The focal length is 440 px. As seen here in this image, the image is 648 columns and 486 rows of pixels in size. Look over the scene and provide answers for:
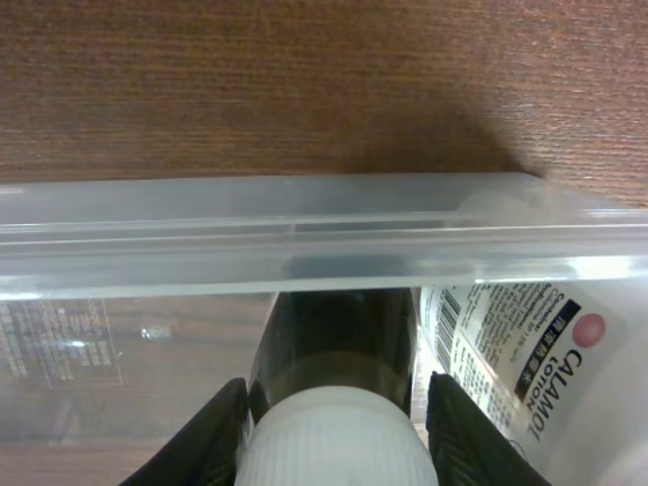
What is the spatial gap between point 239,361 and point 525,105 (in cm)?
14.4

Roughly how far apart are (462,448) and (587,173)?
0.13 meters

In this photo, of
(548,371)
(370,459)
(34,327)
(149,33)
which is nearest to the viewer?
(370,459)

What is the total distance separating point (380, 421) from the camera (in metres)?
0.07

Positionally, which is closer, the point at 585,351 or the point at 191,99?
the point at 585,351

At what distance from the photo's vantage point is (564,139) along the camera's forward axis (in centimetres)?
15.3

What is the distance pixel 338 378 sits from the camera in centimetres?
7.9

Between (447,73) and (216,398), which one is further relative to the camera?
(447,73)

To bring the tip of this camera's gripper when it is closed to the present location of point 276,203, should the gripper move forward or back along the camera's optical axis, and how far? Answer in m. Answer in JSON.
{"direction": "forward", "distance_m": 0.058}

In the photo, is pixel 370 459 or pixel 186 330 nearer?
pixel 370 459

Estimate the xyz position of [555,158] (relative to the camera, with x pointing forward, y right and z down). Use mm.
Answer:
(155, 82, -30)

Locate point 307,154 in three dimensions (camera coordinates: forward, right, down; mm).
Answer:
(152, -6, -31)

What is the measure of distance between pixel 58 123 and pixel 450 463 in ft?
0.50

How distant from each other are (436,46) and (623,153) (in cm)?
7.8

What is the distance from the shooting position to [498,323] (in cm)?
10.4

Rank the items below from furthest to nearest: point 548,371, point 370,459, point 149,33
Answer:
point 149,33, point 548,371, point 370,459

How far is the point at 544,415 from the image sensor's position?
0.08 m

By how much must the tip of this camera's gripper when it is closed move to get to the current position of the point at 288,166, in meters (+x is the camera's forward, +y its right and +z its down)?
(0.058, -0.012, -0.061)

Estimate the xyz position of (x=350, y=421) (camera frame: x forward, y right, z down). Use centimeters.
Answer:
(6.9, 0.4, 2.8)

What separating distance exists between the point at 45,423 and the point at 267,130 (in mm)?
160

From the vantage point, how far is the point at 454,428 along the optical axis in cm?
7.1

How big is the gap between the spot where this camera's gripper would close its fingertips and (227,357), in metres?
0.09

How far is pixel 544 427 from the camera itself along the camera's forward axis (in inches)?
3.26

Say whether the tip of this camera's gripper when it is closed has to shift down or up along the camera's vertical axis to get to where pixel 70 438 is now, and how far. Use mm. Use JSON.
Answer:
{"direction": "down", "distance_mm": 52}

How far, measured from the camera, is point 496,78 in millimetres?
145

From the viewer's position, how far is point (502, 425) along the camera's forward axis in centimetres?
9.7

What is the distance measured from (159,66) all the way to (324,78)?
5.3 centimetres
